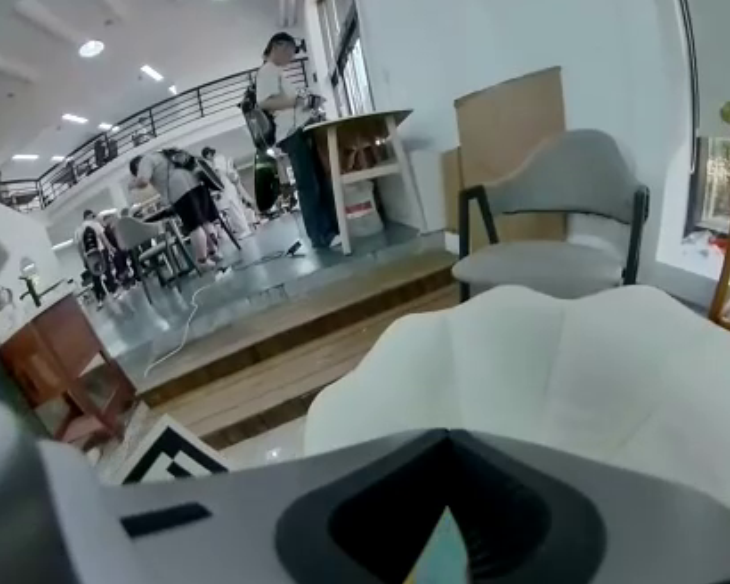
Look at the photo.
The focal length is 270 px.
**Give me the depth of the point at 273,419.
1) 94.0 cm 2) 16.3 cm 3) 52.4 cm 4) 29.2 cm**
1)

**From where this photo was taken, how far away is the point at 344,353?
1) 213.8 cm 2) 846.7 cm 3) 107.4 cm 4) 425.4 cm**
3)

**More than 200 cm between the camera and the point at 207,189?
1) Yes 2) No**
1)

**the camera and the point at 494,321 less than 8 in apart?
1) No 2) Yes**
1)

